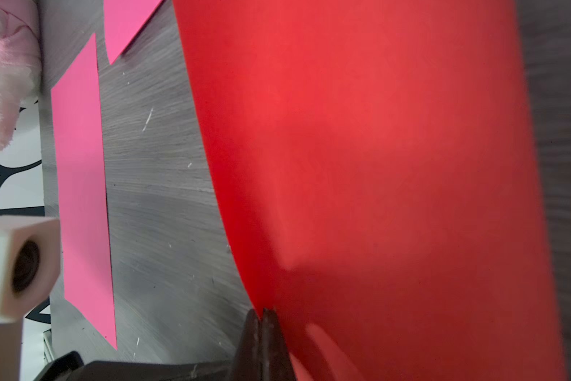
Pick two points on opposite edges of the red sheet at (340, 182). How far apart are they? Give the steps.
True size ≈ 10.7 cm
Opposite edges: (218, 200), (534, 156)
Apparent size = √((534 - 218)² + (200 - 156)²) = 319 px
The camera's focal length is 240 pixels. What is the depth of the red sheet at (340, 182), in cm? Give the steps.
Distance from the camera = focal length · true size / apparent size = 240 · 10.7 / 319 = 8.1 cm
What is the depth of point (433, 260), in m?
0.066
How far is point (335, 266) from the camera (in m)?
0.084
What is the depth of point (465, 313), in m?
0.063
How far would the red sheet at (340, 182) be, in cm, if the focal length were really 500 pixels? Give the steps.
Distance from the camera = focal length · true size / apparent size = 500 · 10.7 / 319 = 16.8 cm
